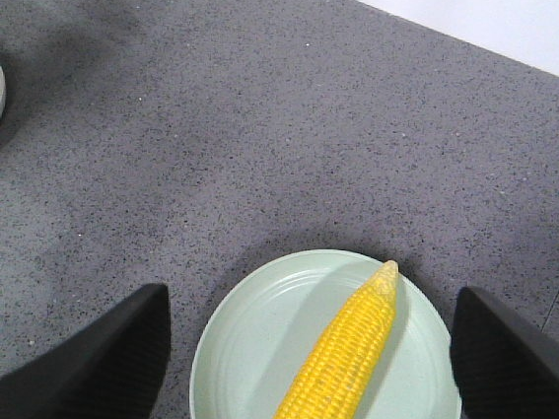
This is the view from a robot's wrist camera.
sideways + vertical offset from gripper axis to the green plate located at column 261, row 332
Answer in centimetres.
Left: 4.2 cm and down: 16.8 cm
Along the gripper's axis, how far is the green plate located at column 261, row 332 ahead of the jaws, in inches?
Approximately 8.9 in
